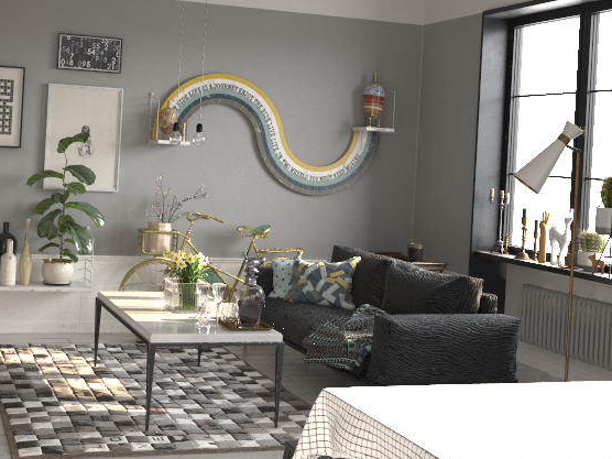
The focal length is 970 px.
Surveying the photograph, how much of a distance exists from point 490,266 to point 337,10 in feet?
7.93

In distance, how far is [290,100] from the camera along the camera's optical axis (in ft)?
26.1

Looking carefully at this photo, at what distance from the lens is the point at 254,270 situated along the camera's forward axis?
5.22m

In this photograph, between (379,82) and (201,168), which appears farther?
(379,82)

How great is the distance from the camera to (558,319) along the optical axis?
6.98 metres

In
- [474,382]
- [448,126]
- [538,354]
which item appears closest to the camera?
[474,382]

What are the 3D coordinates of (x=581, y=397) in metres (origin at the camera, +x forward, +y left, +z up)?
(2.95, -0.79, -0.48)

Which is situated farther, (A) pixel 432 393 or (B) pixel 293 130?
(B) pixel 293 130

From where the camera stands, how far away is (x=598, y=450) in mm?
2409

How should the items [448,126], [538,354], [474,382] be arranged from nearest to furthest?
[474,382] < [538,354] < [448,126]

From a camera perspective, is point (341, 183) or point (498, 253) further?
point (341, 183)

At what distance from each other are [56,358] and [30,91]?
2067 mm

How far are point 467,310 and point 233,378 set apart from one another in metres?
1.51

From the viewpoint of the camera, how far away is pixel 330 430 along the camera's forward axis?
2776 millimetres

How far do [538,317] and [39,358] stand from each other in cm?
352

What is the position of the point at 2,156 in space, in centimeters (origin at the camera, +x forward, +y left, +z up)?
(710, 227, 54)

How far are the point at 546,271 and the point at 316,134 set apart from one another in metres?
2.25

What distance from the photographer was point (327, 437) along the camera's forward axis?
280 cm

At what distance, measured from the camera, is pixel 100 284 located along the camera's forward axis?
24.6 ft

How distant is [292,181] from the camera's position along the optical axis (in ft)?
26.2

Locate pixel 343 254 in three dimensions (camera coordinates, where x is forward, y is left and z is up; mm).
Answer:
(7227, -273, -181)

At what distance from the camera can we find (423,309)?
19.7 ft

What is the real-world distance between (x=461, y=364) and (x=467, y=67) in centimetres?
300
